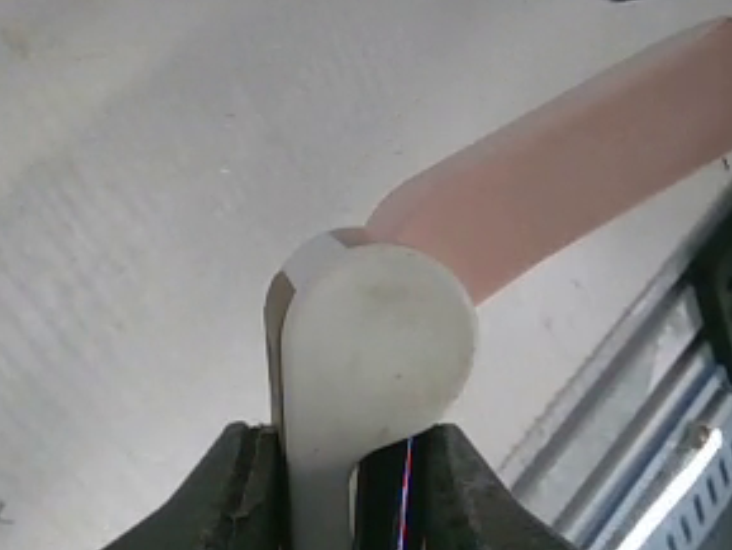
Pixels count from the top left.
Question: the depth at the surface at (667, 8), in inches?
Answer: about 13.5 inches

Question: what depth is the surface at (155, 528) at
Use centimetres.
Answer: about 9.7 centimetres

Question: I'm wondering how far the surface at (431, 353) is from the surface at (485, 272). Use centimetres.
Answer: about 2.0 centimetres

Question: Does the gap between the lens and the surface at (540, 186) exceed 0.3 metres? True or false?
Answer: false

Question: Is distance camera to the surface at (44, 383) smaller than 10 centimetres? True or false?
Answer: false

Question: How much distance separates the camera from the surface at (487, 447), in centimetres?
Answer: about 31.3 centimetres

